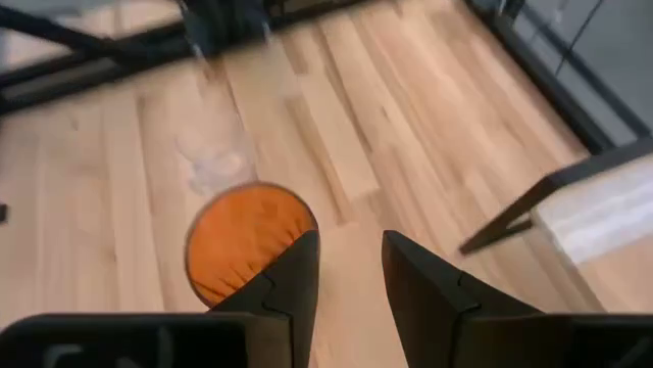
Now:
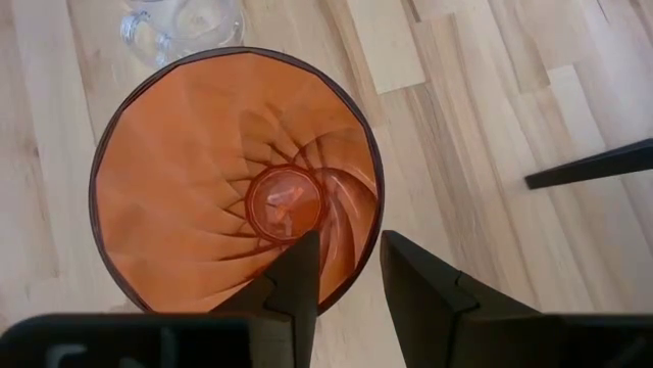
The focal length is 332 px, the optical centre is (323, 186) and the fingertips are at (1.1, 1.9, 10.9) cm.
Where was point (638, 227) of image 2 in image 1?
[545, 276]
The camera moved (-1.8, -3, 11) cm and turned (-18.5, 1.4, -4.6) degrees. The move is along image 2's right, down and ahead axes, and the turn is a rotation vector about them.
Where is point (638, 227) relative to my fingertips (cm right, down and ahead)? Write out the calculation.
Match in image 1: (545, 276)
Lens distortion: small
With the camera's turn undone = (545, 276) rotated by (18.5, -1.4, 4.6) degrees = (522, 182)
Disparity in x = 522 - 638 = -116 px
Pixels from centre = 522 - 323 = 199 px
Depth = (focal length * move right - pixels from centre * move ahead) / disparity = (332 * (-1.8) - 199 * 11) / (-116) = (-597.6 - 2189) / (-116) = -2786.6 / (-116) = 24.0 cm
Right of the camera: about 23.0 cm
Down from the camera: about 3.0 cm
Offset = (right, down, depth) - fingertips = (23.0, 3.0, 24.0) - (1.1, 1.9, 10.9) = (21.9, 1.1, 13.1) cm
Would closing now pinch that exact spot? no
